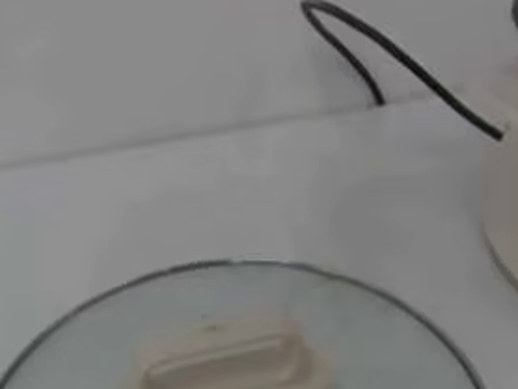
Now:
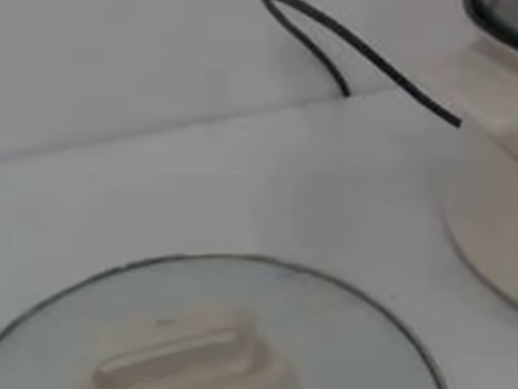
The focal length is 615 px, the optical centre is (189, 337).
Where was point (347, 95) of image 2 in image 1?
[381, 104]
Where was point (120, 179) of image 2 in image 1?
[156, 185]
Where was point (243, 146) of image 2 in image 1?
[278, 153]
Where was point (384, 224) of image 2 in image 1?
[422, 233]
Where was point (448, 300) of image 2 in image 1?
[488, 311]
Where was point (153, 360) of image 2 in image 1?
[201, 365]
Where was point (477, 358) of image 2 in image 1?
out of view
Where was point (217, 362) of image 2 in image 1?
[262, 368]
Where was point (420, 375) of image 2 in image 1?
[462, 384]
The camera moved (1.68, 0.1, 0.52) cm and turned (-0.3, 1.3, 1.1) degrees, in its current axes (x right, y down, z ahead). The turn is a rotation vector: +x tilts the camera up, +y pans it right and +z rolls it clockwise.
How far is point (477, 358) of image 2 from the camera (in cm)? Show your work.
In image 1: out of view, so can't triangulate
Depth ≈ 34.6 cm
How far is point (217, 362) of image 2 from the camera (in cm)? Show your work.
In image 1: (262, 368)
Lens distortion: small
With the camera's turn undone = (262, 368) rotated by (0.3, -1.3, -1.1) degrees = (248, 363)
Parallax in x = 248 - 217 = 31 px
Pixels from centre = 248 - 189 = 59 px
Depth = (focal length × move right - pixels from centre × move ahead) / parallax = (615 × 1.68 - 59 × 0.52) / 31 = (1033.2 - 30.68) / 31 = 1002.52 / 31 = 32.3 cm
